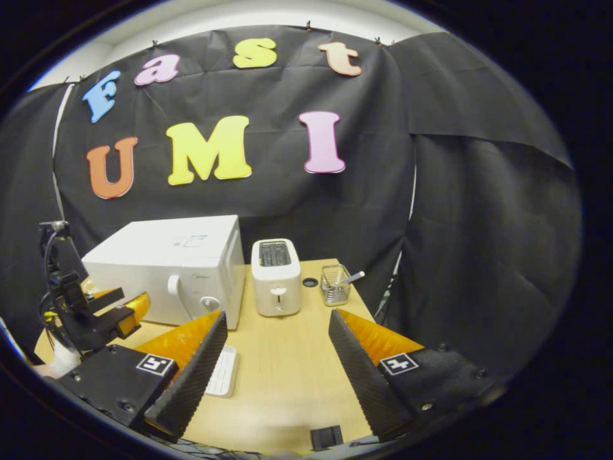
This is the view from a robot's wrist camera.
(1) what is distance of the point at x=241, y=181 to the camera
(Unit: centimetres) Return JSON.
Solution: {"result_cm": 76.9}
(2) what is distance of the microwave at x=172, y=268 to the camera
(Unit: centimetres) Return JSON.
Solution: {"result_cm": 33.9}
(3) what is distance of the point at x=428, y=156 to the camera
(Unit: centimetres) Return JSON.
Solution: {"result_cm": 72.0}
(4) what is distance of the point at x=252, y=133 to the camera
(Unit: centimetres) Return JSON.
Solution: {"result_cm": 71.7}
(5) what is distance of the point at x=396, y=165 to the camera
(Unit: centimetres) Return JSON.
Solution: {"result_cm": 84.8}
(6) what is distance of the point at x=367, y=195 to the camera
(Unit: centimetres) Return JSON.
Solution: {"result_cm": 88.4}
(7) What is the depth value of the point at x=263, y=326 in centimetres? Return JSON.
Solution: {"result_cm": 48.2}
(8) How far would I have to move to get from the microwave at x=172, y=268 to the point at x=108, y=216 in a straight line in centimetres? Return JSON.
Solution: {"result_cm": 75.7}
